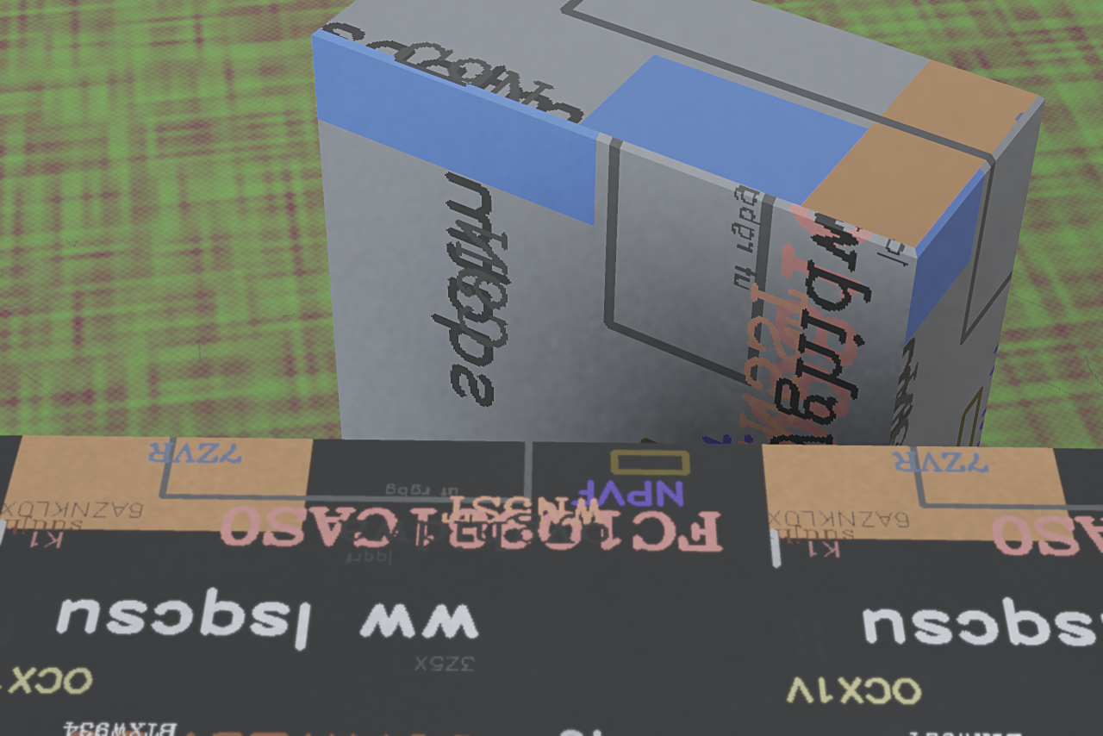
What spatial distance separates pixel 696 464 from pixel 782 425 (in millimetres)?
107

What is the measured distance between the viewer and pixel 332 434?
1.654 feet

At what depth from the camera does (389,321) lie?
1.092ft

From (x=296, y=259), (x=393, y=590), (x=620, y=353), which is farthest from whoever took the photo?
(x=296, y=259)

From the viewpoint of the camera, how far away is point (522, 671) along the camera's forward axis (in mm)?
176

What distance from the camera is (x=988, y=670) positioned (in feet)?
0.58

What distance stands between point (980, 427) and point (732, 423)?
50mm

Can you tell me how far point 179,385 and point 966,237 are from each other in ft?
0.89

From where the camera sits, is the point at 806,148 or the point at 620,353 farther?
the point at 620,353

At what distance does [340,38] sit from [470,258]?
3.6 cm

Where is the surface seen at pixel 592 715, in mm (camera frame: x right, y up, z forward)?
(3, -27, 173)

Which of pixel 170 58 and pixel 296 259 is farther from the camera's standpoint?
pixel 170 58

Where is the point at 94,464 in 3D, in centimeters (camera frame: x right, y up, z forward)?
(-4.0, -0.9, 19.3)

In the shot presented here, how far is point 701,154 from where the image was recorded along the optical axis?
284 millimetres

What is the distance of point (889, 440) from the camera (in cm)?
29.0

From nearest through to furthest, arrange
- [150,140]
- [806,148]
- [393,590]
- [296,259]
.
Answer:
[393,590], [806,148], [296,259], [150,140]

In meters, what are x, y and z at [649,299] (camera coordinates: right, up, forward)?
(0.013, 0.009, 0.299)

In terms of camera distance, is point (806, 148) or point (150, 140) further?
point (150, 140)

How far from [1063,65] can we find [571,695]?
481mm

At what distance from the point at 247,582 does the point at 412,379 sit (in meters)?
0.16

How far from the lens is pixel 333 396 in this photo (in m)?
0.51

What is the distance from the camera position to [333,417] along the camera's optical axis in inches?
20.02

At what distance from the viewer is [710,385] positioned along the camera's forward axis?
30.3cm
